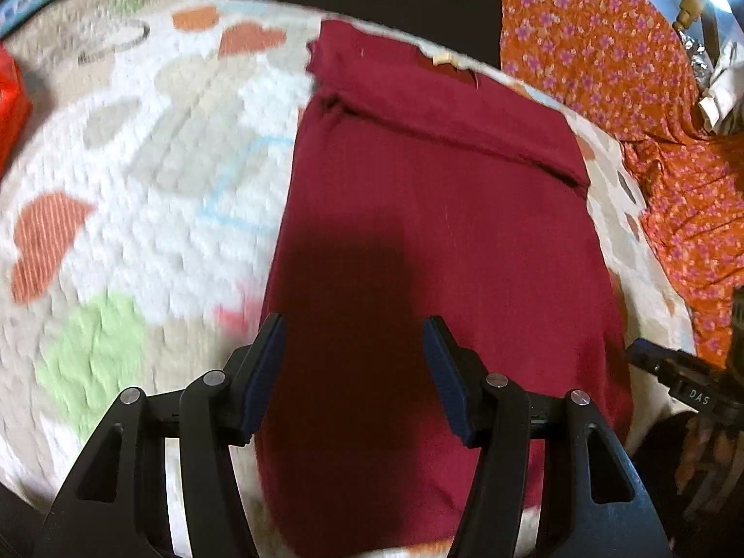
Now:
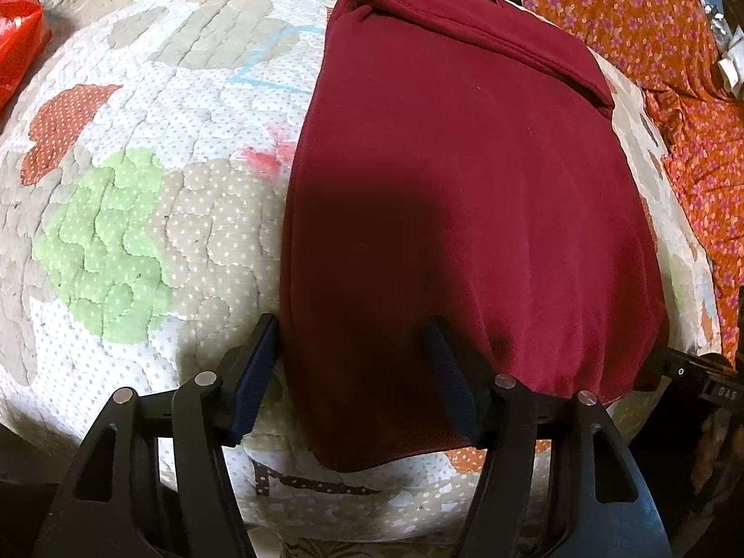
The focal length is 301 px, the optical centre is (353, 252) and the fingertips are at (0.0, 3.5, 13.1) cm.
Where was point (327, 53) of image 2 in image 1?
[293, 178]
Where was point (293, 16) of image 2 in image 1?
[263, 122]
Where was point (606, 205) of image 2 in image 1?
[573, 307]
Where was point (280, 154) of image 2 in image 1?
[248, 312]
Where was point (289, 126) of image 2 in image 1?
[255, 279]
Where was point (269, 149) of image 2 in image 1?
[238, 306]
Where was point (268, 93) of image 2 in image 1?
[235, 234]
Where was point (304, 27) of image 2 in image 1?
[274, 138]
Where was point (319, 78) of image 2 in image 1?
[285, 213]
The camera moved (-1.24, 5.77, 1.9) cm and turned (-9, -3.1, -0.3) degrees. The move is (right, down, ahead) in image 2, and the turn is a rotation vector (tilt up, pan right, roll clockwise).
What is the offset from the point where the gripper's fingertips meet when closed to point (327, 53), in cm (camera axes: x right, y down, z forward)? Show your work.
Same point in image 1: (293, 178)
Lens distortion: too large to triangulate
Estimated depth: about 17.4 cm
Right of the camera: about -1.8 cm
Down from the camera: about -13.7 cm
Offset = (right, down, depth) - fingertips = (-1.8, -13.7, 17.4) - (0.0, 3.5, 13.1) = (-1.8, -17.2, 4.3) cm
Would the fingertips close on that exact spot? no
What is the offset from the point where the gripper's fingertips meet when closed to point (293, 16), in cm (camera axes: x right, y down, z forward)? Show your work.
Same point in image 1: (263, 122)
Lens distortion: too large to triangulate
Estimated depth: about 19.9 cm
Right of the camera: about -5.2 cm
Down from the camera: about -20.6 cm
Offset = (right, down, depth) - fingertips = (-5.2, -20.6, 19.9) - (0.0, 3.5, 13.1) = (-5.2, -24.1, 6.8) cm
Would the fingertips close on that exact spot? no
